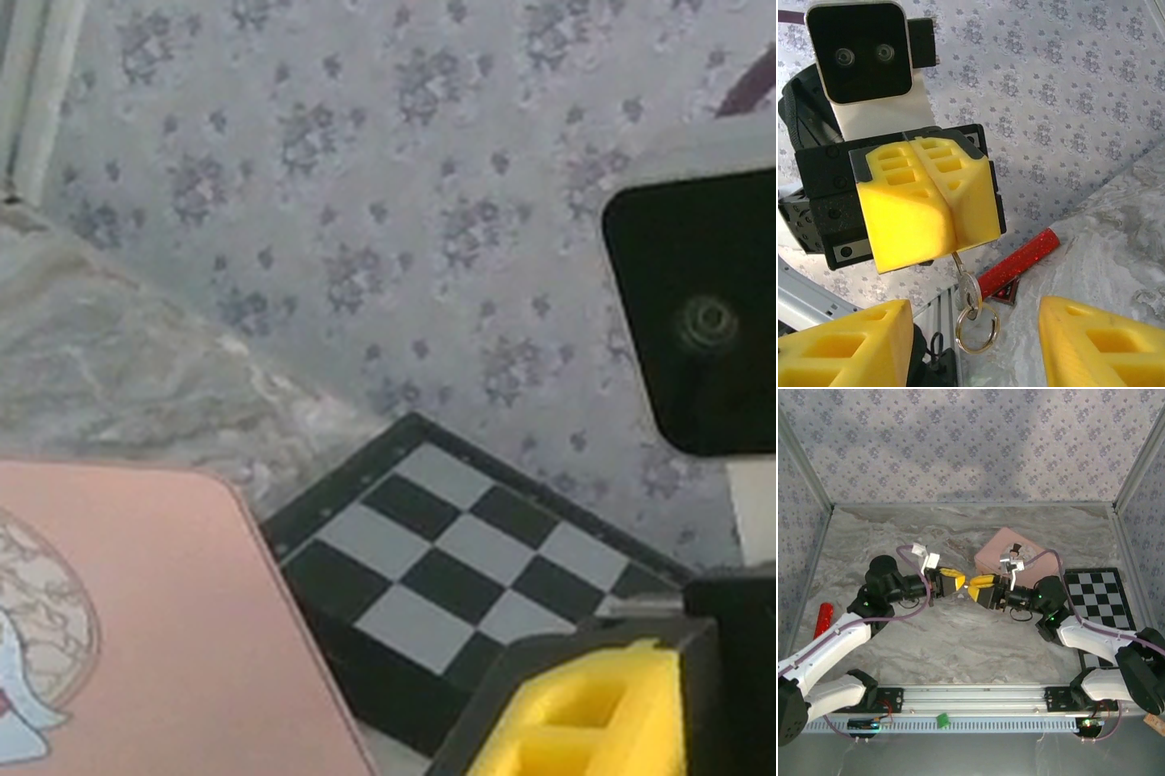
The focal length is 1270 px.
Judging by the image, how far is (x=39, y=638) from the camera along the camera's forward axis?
0.39 meters

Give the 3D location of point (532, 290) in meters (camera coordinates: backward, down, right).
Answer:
(-0.774, -0.058, 0.088)

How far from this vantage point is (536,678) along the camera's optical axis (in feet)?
0.53

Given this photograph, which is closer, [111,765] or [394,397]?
[111,765]

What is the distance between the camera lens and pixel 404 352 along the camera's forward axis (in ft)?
2.71

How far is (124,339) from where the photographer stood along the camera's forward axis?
729mm

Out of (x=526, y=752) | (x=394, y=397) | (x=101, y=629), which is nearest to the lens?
(x=526, y=752)

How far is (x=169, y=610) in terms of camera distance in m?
0.42

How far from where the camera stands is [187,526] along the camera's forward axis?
0.46 m

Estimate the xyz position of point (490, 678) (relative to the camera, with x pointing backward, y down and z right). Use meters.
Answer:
(-0.166, 0.038, 0.013)

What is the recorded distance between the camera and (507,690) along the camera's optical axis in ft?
0.53

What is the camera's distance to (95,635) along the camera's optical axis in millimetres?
397

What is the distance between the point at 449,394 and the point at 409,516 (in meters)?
0.23

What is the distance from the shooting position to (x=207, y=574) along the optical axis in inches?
17.23

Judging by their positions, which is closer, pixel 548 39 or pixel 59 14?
pixel 548 39

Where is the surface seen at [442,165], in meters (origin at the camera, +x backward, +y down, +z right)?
(-0.778, -0.130, 0.035)

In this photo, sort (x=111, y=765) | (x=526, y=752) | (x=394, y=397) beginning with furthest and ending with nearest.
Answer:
(x=394, y=397), (x=111, y=765), (x=526, y=752)

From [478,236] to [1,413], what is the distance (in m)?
0.29

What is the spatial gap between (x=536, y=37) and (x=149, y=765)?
1.642 feet

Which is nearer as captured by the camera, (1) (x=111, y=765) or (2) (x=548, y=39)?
(1) (x=111, y=765)

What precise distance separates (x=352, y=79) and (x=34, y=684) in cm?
50.0

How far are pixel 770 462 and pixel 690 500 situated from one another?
0.60m

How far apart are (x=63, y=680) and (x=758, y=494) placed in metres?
0.26
